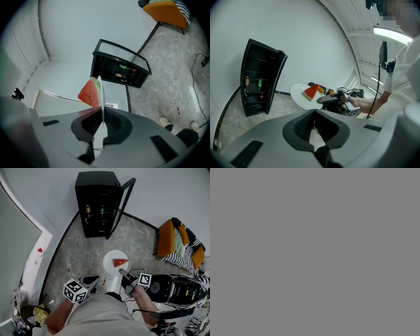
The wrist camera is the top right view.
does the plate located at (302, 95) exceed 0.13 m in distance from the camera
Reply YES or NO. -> YES
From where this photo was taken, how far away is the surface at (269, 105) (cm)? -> About 70.6 cm
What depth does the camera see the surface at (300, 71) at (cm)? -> About 142.1 cm
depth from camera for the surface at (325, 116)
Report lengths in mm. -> About 77 mm
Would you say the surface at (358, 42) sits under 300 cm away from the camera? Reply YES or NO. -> YES
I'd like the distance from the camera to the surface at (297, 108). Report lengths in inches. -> About 54.8 in
